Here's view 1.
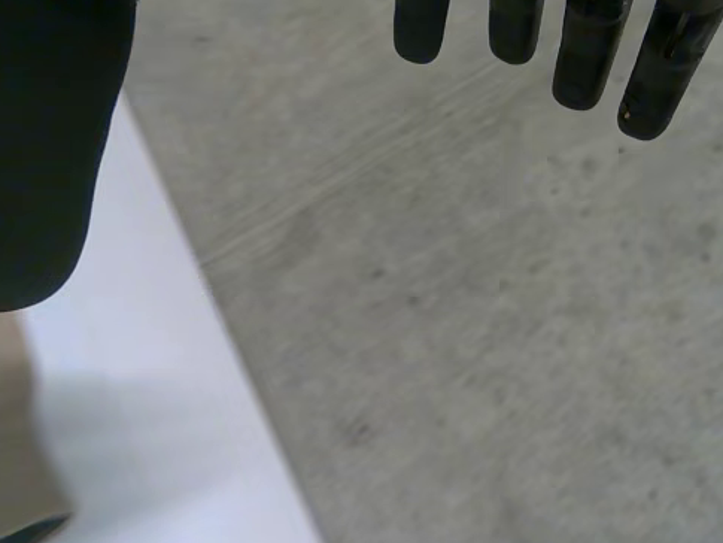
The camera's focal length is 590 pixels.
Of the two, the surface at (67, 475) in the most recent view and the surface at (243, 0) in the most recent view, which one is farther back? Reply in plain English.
Out of the surface at (67, 475) in the most recent view and the surface at (243, 0) in the most recent view, the one further from the camera is the surface at (243, 0) in the most recent view.
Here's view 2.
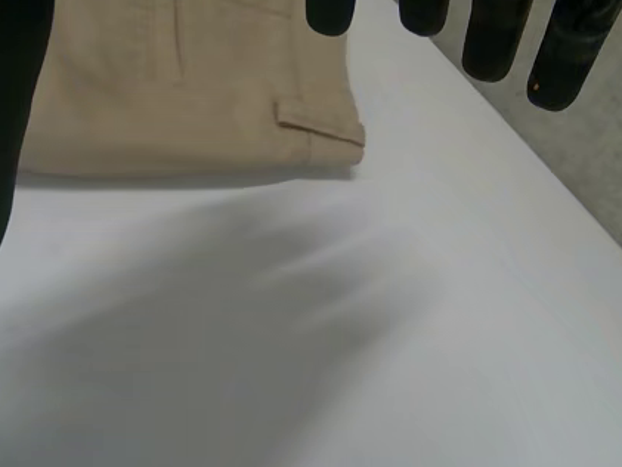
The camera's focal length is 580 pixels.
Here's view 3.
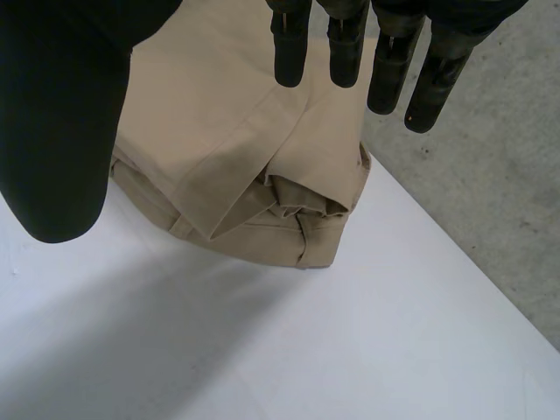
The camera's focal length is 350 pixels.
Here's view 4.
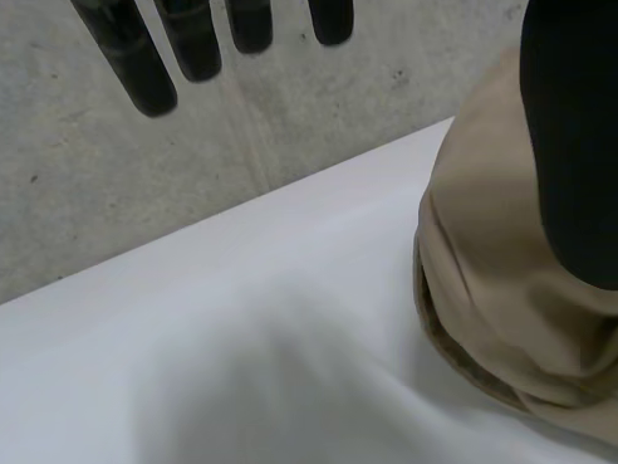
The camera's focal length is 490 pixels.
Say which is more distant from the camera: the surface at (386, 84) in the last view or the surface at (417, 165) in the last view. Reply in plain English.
Between the surface at (386, 84) in the last view and the surface at (417, 165) in the last view, the more distant from the lens is the surface at (386, 84) in the last view.
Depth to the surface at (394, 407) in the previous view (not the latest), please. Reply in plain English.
Measured from the camera, the surface at (394, 407) in the previous view (not the latest) is 27.6 centimetres away.
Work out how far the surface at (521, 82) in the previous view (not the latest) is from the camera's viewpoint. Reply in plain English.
The surface at (521, 82) in the previous view (not the latest) appears at a camera distance of 53.3 centimetres.
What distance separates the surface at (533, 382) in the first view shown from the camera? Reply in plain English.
Seen from the camera, the surface at (533, 382) in the first view shown lies at a depth of 46.7 centimetres.
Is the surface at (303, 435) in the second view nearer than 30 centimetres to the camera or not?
Yes.
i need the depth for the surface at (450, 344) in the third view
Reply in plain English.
Seen from the camera, the surface at (450, 344) in the third view lies at a depth of 39.0 centimetres.
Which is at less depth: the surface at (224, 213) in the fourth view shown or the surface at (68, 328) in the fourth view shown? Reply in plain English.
Between the surface at (224, 213) in the fourth view shown and the surface at (68, 328) in the fourth view shown, the one closer to the camera is the surface at (68, 328) in the fourth view shown.
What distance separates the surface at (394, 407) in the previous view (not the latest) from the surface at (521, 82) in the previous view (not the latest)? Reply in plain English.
The estimated distance from the surface at (521, 82) in the previous view (not the latest) to the surface at (394, 407) in the previous view (not the latest) is 52.4 centimetres.
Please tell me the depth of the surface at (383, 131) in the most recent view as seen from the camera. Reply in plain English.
The camera's distance to the surface at (383, 131) in the most recent view comes out to 61.0 centimetres.
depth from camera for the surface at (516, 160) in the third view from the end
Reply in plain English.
From where the picture was taken, the surface at (516, 160) in the third view from the end is about 52.6 centimetres away.
